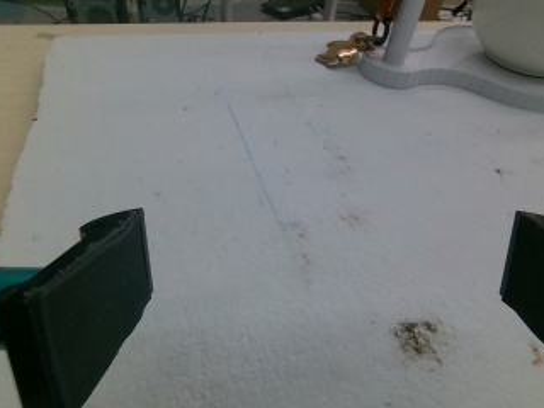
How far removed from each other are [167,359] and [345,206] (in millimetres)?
127

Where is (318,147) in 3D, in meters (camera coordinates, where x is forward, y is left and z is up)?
(0.259, -0.033, 0.040)

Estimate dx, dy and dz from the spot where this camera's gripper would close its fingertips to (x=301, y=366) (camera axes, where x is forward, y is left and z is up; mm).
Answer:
(41, 2, -61)

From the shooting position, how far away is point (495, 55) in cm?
34.8

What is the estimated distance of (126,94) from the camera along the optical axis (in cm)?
28.4

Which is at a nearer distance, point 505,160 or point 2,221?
point 2,221

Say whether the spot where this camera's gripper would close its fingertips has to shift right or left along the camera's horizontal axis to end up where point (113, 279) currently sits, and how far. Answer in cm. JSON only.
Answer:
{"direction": "left", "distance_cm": 4.6}

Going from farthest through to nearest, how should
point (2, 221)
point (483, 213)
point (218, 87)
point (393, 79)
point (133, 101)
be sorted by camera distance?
1. point (393, 79)
2. point (218, 87)
3. point (133, 101)
4. point (483, 213)
5. point (2, 221)

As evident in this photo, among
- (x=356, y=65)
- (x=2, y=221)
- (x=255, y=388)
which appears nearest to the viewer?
(x=255, y=388)

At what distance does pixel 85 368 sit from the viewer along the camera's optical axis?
0.064 m

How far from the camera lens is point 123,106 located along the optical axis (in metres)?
0.272

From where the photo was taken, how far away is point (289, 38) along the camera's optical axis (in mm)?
386

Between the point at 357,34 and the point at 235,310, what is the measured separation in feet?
0.990

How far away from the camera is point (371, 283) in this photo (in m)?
0.185

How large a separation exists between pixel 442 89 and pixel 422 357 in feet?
0.877

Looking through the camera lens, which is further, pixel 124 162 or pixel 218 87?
pixel 218 87

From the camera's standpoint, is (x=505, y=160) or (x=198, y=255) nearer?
(x=198, y=255)

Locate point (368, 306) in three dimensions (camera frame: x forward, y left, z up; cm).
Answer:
(17.5, -4.6, -4.9)

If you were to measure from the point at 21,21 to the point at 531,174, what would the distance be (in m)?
2.277

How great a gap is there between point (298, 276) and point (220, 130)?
0.128 m

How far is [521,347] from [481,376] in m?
0.028

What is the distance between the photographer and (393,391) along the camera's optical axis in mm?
149

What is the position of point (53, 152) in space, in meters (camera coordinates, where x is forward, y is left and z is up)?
(0.233, 0.135, 0.032)

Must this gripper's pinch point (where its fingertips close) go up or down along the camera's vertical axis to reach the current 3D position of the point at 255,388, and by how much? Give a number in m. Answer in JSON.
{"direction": "down", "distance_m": 0.066}

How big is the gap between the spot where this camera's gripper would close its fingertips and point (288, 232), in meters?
0.091

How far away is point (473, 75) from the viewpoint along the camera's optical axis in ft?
1.091

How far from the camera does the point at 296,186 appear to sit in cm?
22.9
